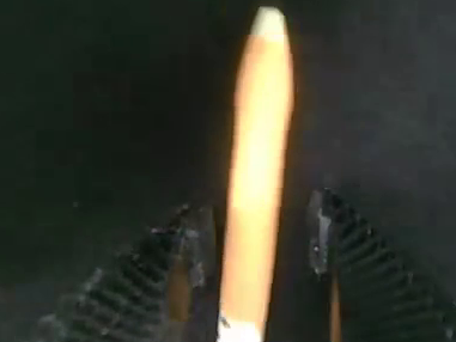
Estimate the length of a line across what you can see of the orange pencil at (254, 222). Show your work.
True span: about 1.1 cm
Endpoints: (226, 219), (277, 225)
Span in pixels = sqrt((277 - 226)^2 + (225 - 219)^2) = 51 px
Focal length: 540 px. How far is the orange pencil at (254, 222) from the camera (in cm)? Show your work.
Distance = focal length * true span / span in pixels = 540 * 1.1 / 51 = 11.6 cm
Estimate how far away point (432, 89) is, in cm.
12.1
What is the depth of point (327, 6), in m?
0.114
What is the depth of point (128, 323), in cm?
9.1
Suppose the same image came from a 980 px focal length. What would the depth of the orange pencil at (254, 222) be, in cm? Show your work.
Distance = focal length * true span / span in pixels = 980 * 1.1 / 51 = 21.1 cm
